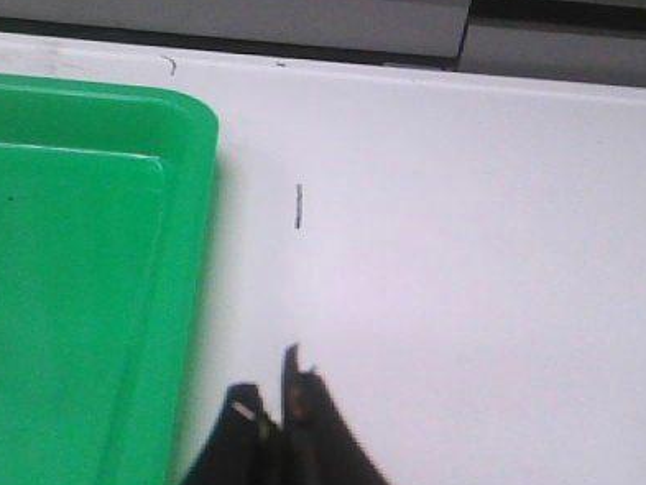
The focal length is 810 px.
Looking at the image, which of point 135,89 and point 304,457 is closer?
point 304,457

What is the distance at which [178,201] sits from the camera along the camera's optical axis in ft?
1.12

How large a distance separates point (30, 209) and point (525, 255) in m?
0.23

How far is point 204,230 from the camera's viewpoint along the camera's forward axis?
0.33 metres

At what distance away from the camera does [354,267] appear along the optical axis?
1.191 feet

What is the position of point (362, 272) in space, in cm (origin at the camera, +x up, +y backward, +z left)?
(-1.3, -36.1, -1.7)

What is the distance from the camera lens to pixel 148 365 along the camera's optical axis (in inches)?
10.50

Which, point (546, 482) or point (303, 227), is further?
point (303, 227)

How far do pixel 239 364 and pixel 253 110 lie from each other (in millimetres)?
198

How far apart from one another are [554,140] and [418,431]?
0.24 metres

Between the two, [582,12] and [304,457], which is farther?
[582,12]

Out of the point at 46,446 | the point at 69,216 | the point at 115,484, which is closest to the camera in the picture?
the point at 115,484

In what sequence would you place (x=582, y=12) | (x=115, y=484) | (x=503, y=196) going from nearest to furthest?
(x=115, y=484) < (x=503, y=196) < (x=582, y=12)

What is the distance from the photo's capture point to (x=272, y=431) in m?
0.10

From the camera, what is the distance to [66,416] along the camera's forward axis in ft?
0.91

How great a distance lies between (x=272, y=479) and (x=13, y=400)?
216mm

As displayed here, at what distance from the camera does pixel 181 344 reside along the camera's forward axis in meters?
0.28

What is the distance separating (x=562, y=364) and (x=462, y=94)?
226mm

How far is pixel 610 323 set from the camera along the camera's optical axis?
13.95 inches

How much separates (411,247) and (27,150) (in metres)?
0.20

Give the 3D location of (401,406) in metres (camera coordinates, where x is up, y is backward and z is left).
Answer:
(-0.060, -0.303, -0.029)

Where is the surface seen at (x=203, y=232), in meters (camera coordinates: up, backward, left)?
(0.004, -0.328, 0.049)

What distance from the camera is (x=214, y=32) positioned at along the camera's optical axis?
0.52m
